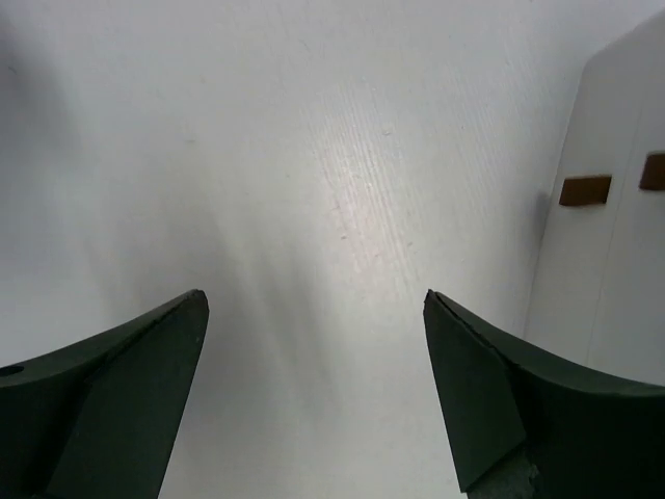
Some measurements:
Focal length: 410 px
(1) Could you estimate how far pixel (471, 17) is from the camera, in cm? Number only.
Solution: 33.1
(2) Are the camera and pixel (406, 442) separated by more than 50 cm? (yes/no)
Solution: no
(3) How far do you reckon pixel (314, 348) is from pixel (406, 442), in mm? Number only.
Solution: 109
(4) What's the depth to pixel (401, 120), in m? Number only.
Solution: 0.328
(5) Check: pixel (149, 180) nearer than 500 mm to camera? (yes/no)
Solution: yes
